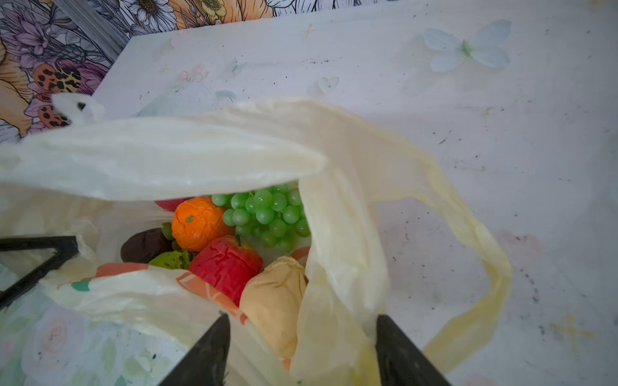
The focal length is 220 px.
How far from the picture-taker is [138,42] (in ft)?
1.838

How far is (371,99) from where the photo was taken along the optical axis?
30.4 cm

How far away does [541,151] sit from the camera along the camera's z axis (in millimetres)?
224

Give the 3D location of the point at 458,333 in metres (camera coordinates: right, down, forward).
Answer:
(0.134, 0.103, 0.186)

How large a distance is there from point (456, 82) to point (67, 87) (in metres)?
0.833

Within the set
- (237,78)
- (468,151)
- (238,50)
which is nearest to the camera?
(468,151)

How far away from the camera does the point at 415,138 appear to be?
0.265 metres

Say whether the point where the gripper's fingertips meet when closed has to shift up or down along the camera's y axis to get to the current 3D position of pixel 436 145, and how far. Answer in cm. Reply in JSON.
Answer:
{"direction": "up", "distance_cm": 11.5}

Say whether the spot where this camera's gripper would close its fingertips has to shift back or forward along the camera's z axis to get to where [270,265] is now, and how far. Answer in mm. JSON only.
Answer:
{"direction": "forward", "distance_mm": 114}

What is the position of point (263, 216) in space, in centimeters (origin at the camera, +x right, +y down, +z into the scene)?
(-4.1, 1.2, 22.6)

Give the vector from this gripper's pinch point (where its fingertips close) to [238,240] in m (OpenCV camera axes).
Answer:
(-0.071, -0.012, 0.147)

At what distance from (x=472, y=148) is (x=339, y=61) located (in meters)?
0.228

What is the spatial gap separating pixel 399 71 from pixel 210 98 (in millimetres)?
323

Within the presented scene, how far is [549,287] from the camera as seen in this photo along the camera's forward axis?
0.185m

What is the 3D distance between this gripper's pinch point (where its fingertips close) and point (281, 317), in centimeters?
9.3

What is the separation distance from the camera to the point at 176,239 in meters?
0.252

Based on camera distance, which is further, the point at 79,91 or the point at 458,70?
the point at 79,91

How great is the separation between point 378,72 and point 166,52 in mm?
490

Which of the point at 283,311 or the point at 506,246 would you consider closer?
the point at 283,311

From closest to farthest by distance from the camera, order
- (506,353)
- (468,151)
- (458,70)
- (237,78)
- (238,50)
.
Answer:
(506,353) → (468,151) → (458,70) → (237,78) → (238,50)

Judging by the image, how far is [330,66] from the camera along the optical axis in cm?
34.9

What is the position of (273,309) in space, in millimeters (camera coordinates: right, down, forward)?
(-24, 82, 180)

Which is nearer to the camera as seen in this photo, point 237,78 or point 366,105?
point 366,105

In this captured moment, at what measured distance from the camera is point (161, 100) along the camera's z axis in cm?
44.1

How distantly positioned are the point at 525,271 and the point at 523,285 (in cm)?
1.2

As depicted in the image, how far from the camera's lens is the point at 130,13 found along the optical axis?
52.6cm

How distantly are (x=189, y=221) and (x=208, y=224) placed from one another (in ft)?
0.076
